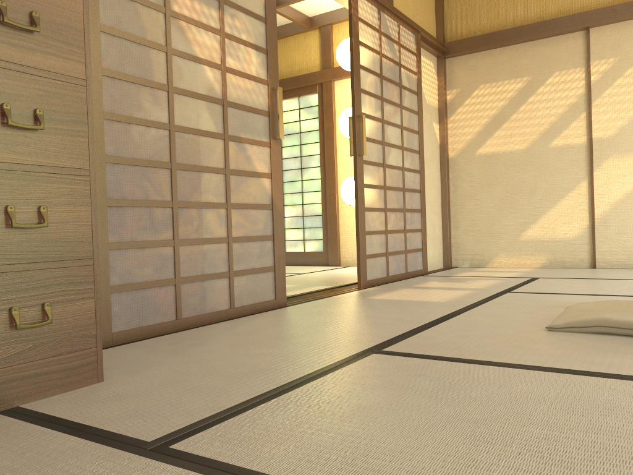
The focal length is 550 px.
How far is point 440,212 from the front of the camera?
580 centimetres

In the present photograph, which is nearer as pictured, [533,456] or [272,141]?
[533,456]

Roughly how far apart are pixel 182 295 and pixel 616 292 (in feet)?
8.39

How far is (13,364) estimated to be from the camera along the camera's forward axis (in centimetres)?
146

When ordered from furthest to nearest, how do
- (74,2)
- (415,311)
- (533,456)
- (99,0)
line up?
(415,311) → (99,0) → (74,2) → (533,456)

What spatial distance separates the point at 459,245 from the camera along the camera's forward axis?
5.84 meters

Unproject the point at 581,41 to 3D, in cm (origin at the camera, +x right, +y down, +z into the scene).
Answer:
(249, -184, 514)

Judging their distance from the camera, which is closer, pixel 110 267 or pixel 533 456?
pixel 533 456

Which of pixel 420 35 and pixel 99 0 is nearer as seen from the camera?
pixel 99 0

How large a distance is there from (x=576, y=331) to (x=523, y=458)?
4.32ft

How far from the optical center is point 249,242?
9.94ft

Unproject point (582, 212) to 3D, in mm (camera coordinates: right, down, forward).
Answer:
(2516, -237, 5183)

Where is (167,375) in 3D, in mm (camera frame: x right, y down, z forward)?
(-471, 436, 1737)

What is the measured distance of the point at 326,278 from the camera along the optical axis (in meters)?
5.02

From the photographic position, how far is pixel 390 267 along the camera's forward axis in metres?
4.53

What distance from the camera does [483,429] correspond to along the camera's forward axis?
118 cm

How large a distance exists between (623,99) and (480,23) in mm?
1600

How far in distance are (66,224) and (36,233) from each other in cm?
9

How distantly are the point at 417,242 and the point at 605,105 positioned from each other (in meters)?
2.13

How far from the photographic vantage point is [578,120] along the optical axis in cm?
518

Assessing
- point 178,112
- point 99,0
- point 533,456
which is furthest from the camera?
point 178,112

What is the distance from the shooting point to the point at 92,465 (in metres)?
1.07

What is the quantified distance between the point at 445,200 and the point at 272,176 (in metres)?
3.07
